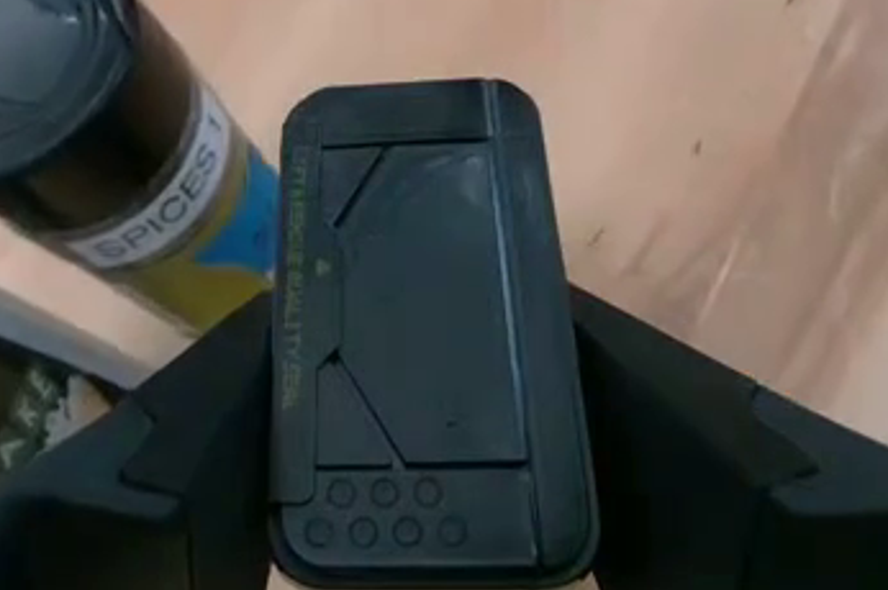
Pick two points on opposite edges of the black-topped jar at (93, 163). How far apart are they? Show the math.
True size: about 3.9 cm
Endpoints: (43, 242), (173, 42)
Size in the image = sqrt((173 - 43)^2 + (242 - 42)^2) = 239 px
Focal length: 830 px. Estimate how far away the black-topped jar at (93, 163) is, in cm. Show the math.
Depth = focal length * true size / size in the image = 830 * 3.9 / 239 = 13.5 cm
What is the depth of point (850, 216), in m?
0.182
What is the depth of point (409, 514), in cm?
7.5
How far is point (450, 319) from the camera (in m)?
0.084
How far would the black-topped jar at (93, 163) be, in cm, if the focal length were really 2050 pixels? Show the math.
Depth = focal length * true size / size in the image = 2050 * 3.9 / 239 = 33.5 cm
